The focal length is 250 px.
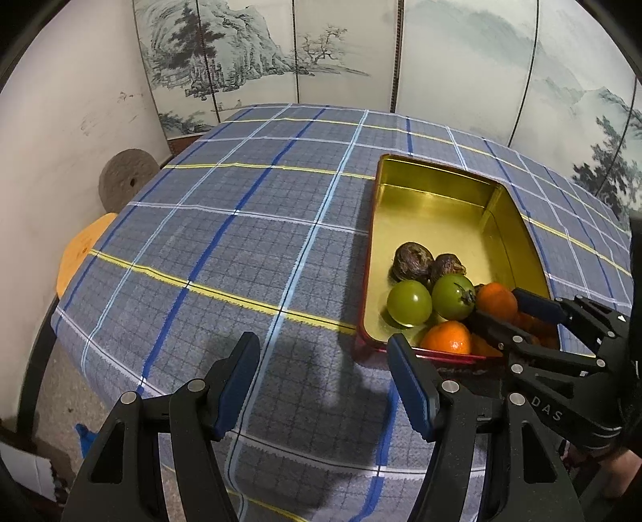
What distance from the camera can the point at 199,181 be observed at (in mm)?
335

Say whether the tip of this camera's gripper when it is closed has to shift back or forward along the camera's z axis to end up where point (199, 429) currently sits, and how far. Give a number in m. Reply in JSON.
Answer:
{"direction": "back", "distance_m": 0.077}

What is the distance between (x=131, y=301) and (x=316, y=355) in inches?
8.25

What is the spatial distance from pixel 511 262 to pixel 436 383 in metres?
0.238

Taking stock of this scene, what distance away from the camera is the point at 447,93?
2.045ft

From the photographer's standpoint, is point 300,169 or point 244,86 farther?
point 244,86

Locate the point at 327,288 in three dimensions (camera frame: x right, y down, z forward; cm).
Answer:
(0.5, 1.5, 21.9)

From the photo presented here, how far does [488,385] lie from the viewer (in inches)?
6.19

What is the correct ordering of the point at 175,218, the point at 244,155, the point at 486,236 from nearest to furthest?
the point at 486,236 → the point at 175,218 → the point at 244,155

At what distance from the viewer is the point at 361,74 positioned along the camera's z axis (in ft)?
2.339

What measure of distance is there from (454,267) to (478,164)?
33.0 centimetres

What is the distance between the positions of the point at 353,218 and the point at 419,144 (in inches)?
10.72

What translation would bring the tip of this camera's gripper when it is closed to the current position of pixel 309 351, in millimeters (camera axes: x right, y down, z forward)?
(-9, 28, 54)

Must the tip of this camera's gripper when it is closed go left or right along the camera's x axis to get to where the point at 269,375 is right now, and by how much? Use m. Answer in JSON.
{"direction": "left", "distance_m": 0.039}

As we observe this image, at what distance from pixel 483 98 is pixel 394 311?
3.054 feet

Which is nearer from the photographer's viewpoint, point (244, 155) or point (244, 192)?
point (244, 192)

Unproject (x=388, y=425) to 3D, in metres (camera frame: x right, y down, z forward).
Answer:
(0.048, 0.111, 0.149)

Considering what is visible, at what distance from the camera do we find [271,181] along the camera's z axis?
1.052 feet

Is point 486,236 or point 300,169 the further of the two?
point 300,169

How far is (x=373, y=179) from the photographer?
0.319 m

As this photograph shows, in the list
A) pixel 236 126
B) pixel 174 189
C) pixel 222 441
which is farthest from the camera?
pixel 236 126

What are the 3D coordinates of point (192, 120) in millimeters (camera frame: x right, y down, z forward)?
(-785, -922, 1144)

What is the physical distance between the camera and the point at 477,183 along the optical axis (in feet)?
0.854

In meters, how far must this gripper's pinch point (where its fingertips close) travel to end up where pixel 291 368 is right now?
0.065

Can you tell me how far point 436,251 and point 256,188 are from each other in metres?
0.240

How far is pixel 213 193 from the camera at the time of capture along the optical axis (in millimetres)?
312

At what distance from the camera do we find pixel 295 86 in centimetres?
91.4
